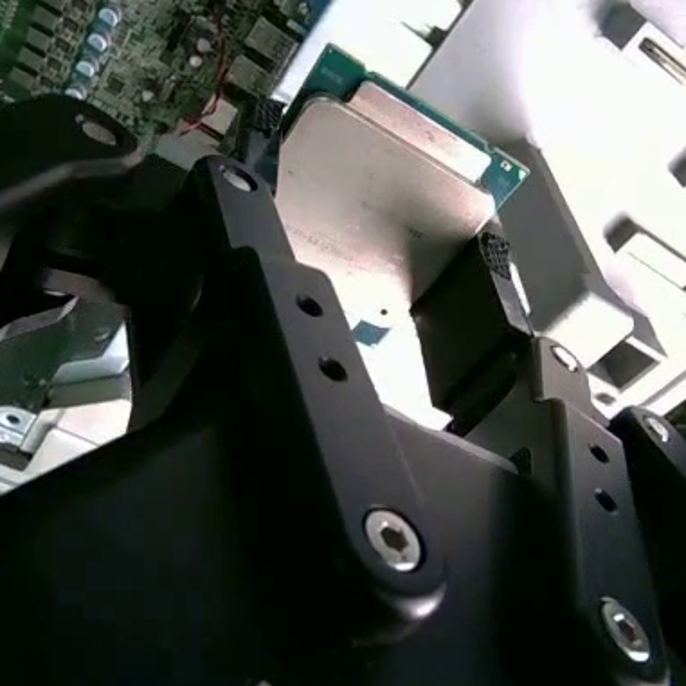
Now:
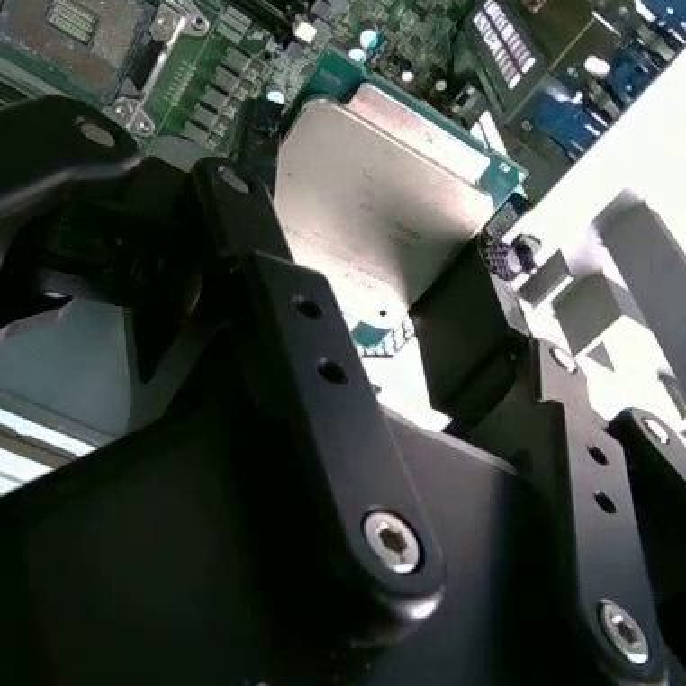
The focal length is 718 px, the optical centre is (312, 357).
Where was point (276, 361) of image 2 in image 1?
on the gripper
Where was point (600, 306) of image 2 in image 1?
hidden
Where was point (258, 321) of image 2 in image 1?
on the gripper
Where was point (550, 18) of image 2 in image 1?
out of view
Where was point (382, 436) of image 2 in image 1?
on the gripper
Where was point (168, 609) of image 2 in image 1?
on the gripper
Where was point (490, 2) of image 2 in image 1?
out of view
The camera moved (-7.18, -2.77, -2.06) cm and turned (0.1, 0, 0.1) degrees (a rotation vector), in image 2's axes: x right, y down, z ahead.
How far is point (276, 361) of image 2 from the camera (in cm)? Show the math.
In image 1: it moves with the camera, so can't triangulate
Depth by eye ≈ 8.1 cm
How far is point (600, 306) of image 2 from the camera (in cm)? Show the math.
In image 1: hidden, so can't triangulate
Depth by eye ≈ 40.1 cm
